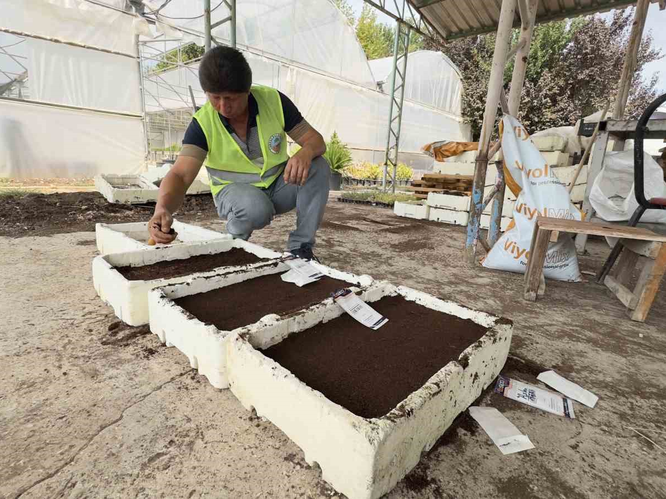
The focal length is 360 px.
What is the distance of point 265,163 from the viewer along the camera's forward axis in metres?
2.25

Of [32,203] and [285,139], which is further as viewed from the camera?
[32,203]

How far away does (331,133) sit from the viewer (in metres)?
11.8

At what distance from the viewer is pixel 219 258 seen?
203cm

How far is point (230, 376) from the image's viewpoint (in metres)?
1.13

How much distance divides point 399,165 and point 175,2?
7.26m

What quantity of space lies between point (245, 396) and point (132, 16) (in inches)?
369

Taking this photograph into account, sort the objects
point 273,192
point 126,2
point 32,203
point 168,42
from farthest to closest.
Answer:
point 168,42, point 126,2, point 32,203, point 273,192

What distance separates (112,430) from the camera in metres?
0.98

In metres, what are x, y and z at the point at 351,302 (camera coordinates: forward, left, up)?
(1.41, -0.07, -0.21)

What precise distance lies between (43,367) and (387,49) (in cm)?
3151

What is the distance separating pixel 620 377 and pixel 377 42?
29263mm

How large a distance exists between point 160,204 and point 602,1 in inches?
239

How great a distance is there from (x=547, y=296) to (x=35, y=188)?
7420 mm

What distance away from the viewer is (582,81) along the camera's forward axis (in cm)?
1534

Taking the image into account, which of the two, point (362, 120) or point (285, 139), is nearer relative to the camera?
point (285, 139)

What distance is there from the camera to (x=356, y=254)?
2980 mm

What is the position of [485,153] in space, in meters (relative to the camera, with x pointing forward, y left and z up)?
(2.84, -1.20, 0.75)

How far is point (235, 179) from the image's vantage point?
234 cm

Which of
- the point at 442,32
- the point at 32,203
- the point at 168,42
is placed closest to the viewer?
the point at 32,203

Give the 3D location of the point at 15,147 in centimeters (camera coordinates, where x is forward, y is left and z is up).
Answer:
(690, 602, 194)

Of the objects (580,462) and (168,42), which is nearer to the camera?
(580,462)

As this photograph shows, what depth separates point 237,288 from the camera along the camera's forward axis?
5.29 feet
